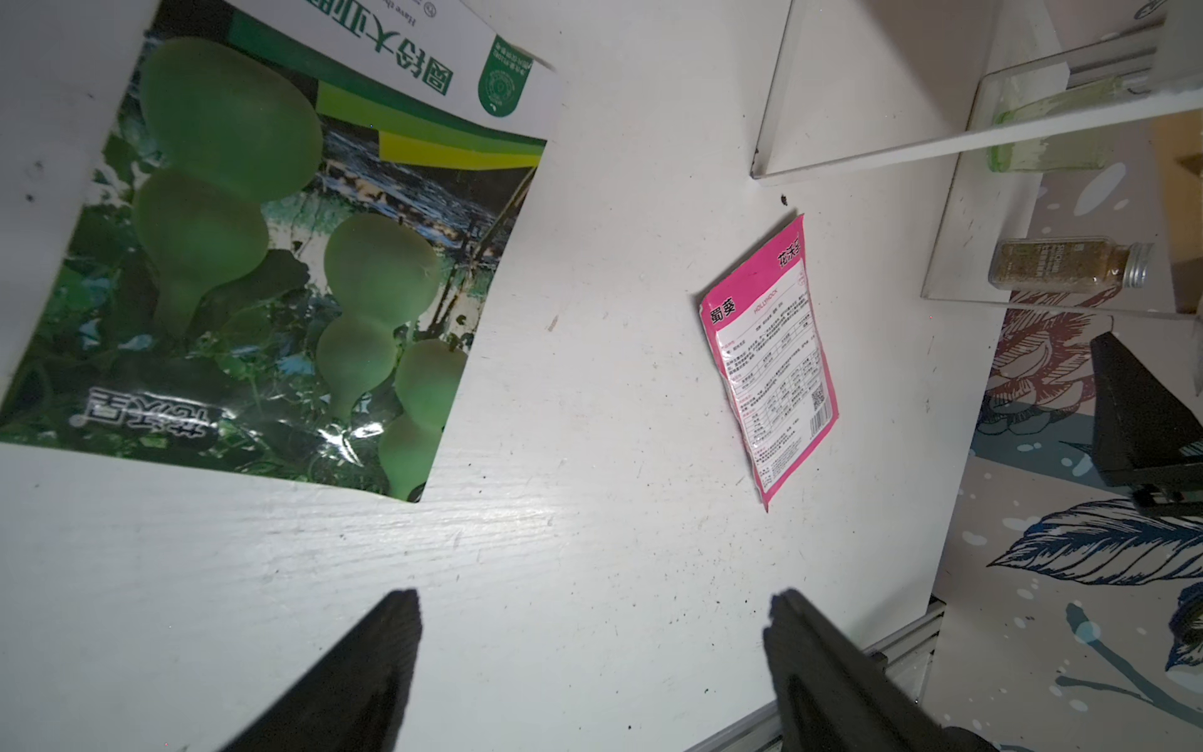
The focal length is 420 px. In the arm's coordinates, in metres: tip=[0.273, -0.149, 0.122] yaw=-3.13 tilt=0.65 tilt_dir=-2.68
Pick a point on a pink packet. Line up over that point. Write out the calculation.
Pink packet: pixel (758, 314)
Going straight down, the gripper lands at: (451, 447)
Gap right in the image ≈ 0.203 m
Gap up in the image ≈ 0.044 m
Image right, in the arm's axes = (cos(yaw), sin(yaw)) = (cos(-3.13), sin(-3.13)) = (-1.000, -0.012)
Image up, in the arm's axes = (-sin(yaw), cos(yaw)) = (0.012, -1.000)
Move = gap right × image right + gap up × image up = 0.203 × (-1.000, -0.012) + 0.044 × (0.012, -1.000) = (-0.202, -0.046) m
Target = tip + move = (0.273, -0.149) + (-0.202, -0.046) = (0.071, -0.195) m
Distance to move = √((-0.202)² + (-0.046)²) = 0.207 m
Lined up to begin with (within 0.02 m)? 0.207 ≥ 0.02, so no
